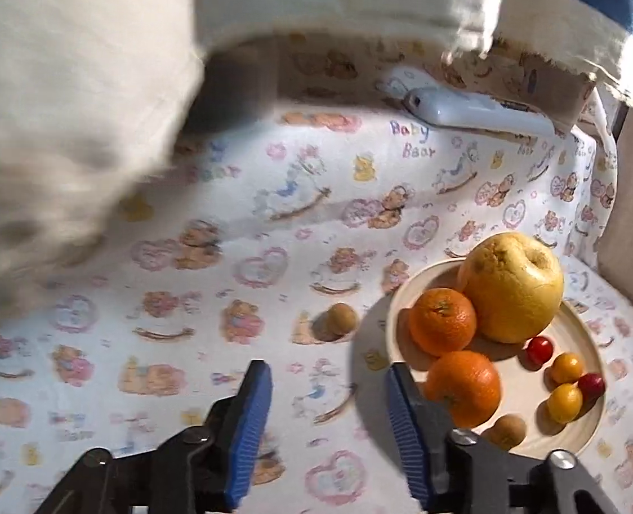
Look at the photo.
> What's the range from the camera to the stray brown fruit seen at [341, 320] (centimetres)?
24.8
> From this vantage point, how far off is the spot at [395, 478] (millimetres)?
172
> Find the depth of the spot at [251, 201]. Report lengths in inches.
7.3
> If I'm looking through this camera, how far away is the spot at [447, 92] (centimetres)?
21.5
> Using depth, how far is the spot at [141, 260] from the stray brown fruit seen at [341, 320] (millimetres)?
143
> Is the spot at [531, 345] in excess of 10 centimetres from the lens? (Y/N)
Y.
